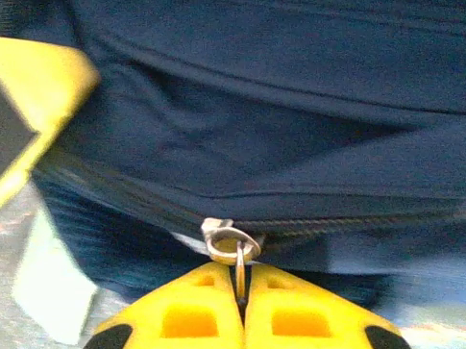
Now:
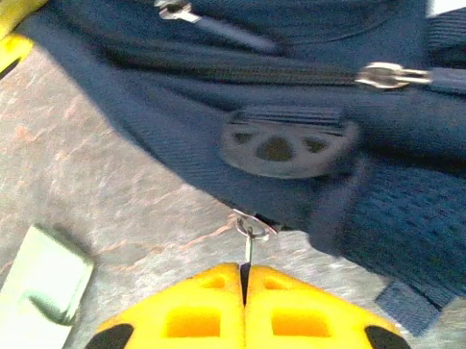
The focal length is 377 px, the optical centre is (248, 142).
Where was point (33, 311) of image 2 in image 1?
[64, 251]
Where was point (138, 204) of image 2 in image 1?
hidden
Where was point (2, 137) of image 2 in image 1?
hidden
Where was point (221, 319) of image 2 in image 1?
on the gripper
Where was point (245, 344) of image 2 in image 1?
on the gripper
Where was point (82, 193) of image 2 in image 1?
hidden
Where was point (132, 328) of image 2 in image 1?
on the gripper
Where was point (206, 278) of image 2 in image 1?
on the gripper
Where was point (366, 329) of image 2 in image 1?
on the gripper
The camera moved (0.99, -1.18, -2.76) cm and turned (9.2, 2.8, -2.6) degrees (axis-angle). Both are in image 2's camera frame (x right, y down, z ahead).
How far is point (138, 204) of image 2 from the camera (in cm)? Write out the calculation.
Same point in image 1: hidden, so can't triangulate
Depth ≈ 26.5 cm
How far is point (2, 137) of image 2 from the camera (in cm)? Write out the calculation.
Same point in image 1: hidden, so can't triangulate
Depth ≈ 38.8 cm
